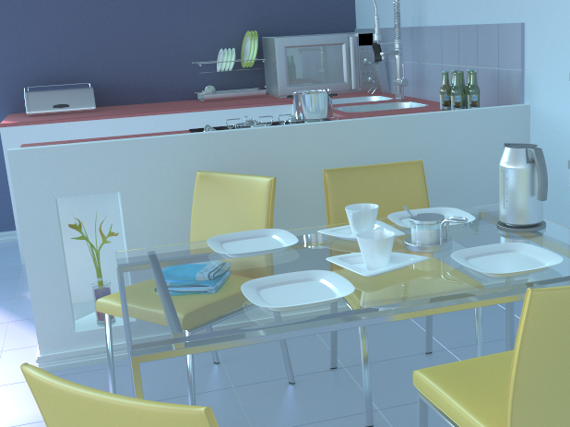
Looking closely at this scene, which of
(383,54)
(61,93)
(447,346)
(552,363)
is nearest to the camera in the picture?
(552,363)

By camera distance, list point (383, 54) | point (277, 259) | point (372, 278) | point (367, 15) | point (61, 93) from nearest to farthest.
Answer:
point (372, 278)
point (277, 259)
point (383, 54)
point (61, 93)
point (367, 15)

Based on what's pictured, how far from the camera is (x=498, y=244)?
196 centimetres

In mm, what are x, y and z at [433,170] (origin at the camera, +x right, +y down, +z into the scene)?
(589, -172, 3206)

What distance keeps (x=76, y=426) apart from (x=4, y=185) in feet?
13.4

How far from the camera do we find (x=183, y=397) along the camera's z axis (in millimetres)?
2695

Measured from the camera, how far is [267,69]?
5.06m

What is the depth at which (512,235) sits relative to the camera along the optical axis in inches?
83.0

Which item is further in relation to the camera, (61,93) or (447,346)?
(61,93)

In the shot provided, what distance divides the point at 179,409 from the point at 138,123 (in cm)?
360

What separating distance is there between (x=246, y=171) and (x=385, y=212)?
61 centimetres

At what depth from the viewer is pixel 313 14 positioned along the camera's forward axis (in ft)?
17.0

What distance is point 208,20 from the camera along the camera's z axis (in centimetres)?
506

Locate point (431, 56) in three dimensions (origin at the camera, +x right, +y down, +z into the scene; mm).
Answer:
(740, -793, 4122)

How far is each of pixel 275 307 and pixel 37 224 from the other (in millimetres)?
1524

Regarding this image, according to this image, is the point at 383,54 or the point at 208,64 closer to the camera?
the point at 383,54

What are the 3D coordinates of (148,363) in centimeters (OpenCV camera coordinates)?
(-49, 55, 300)

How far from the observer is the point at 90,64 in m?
4.95

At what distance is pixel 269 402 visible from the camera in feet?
8.52

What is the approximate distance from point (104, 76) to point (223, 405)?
9.52 feet

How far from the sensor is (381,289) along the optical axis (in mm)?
1759

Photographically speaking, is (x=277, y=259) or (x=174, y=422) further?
(x=277, y=259)

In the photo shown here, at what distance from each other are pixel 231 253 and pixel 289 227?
1.01 metres
